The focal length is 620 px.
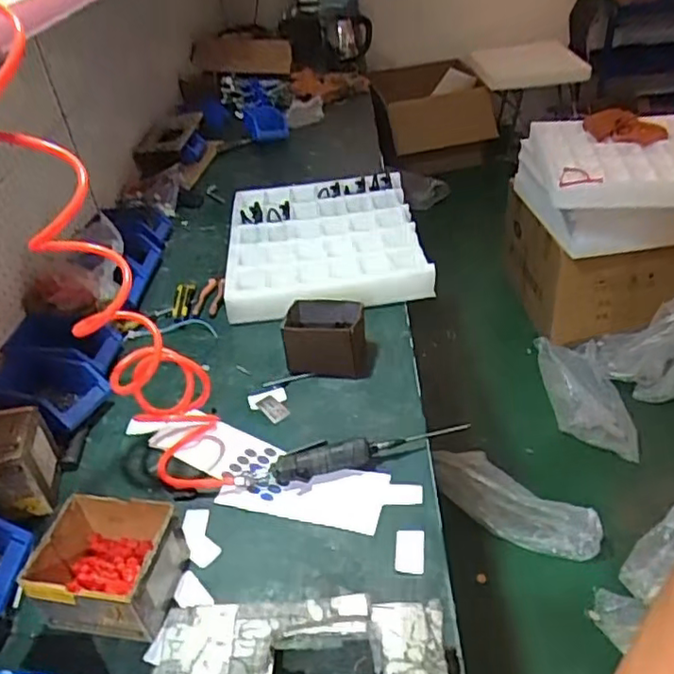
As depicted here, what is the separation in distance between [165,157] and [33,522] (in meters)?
1.067

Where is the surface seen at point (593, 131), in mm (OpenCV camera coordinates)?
(893, -715, 2162)

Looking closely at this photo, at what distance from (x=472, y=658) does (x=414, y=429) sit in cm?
85.1

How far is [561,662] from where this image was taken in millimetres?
1539

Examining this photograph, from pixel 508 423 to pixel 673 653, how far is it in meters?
1.670

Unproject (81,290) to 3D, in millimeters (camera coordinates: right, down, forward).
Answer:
(-463, -85, 1126)

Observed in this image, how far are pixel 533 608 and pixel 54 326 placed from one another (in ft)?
4.373

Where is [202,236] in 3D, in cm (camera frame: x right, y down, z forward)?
(-33.1, -24.8, 152.9)

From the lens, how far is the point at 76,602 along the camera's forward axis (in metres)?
0.725

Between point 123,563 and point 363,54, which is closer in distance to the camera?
point 123,563

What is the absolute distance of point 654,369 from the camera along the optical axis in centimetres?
207.5

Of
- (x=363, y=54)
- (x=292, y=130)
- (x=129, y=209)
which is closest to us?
(x=129, y=209)

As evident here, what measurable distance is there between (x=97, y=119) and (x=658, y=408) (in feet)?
5.973

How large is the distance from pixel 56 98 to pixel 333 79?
111.0 cm

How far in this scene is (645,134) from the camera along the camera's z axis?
7.007 ft

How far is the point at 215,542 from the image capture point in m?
0.863

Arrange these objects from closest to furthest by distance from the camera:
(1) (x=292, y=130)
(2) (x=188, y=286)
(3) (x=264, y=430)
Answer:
(3) (x=264, y=430)
(2) (x=188, y=286)
(1) (x=292, y=130)

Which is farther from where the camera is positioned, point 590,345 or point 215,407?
point 590,345

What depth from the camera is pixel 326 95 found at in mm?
2152

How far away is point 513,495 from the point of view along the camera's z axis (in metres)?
1.655

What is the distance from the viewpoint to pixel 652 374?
6.797ft

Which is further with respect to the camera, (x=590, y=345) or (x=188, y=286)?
(x=590, y=345)

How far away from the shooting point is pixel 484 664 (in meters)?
1.530
